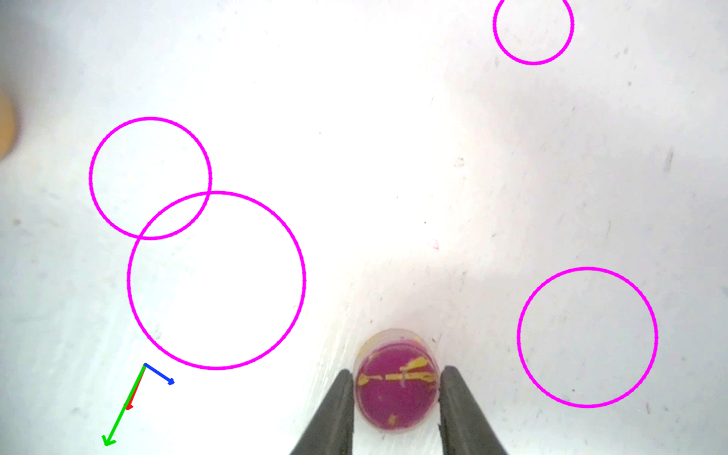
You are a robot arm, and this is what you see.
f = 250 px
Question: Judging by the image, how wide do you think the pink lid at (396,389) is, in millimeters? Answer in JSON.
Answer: {"result_mm": 28}

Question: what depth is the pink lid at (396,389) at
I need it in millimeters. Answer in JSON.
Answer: {"result_mm": 83}

